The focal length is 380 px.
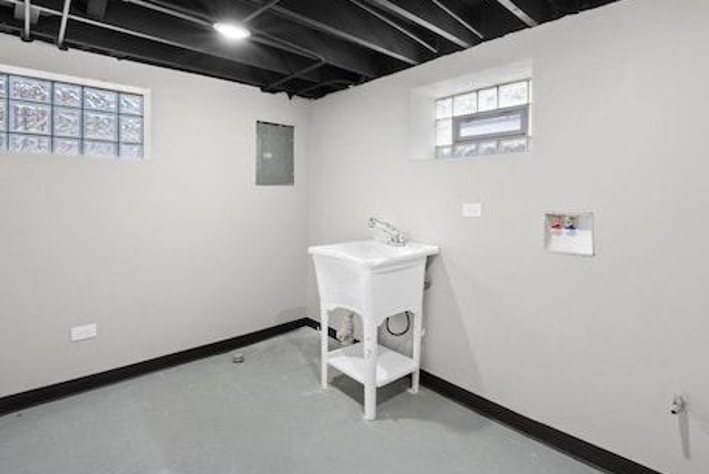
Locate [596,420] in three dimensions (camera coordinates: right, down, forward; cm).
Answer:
(128, 96, 200)

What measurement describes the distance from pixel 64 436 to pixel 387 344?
2058 millimetres

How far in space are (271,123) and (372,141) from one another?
1.09 metres

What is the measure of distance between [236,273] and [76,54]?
2.01 metres

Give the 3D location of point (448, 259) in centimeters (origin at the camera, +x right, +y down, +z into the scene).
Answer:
(67, 15, 267)

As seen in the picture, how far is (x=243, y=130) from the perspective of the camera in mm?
3546

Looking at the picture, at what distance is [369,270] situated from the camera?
2.36m

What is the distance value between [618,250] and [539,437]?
1188 mm

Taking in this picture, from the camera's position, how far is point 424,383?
2.92m

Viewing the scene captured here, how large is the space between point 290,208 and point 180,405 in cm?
190

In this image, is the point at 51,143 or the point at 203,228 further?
the point at 203,228

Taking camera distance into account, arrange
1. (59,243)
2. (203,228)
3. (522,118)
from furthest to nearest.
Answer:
1. (203,228)
2. (59,243)
3. (522,118)

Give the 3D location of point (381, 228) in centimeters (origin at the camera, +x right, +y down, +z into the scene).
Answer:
(25, -8, 322)

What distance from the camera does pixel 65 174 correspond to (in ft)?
9.11

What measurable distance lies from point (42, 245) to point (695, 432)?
3.82m

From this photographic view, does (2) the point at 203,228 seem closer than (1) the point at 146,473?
No

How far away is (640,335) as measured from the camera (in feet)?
5.92

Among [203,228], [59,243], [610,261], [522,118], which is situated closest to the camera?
[610,261]

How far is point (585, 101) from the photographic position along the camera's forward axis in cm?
188

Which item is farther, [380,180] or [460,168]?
[380,180]

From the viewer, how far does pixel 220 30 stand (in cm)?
224

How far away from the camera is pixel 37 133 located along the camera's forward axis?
2752mm

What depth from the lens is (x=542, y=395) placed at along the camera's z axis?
222 cm
